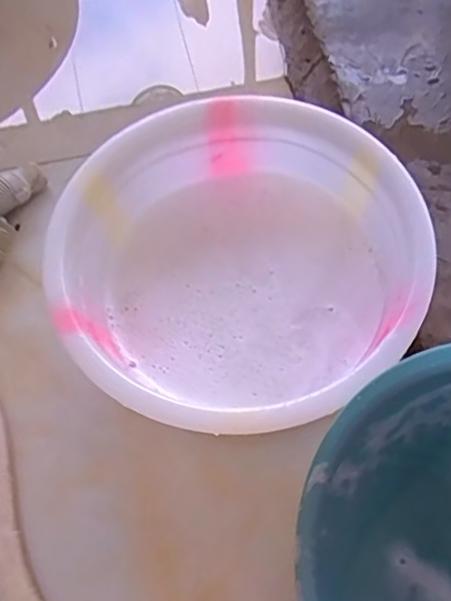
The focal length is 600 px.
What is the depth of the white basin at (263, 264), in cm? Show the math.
Edge pixels: (43, 264), (436, 264)
Physical size ≈ 38.1 cm
Size in the image = 436 − 43 = 393 px
Depth = focal length × physical size / size in the image = 600 × 38.1 / 393 = 58.2 cm
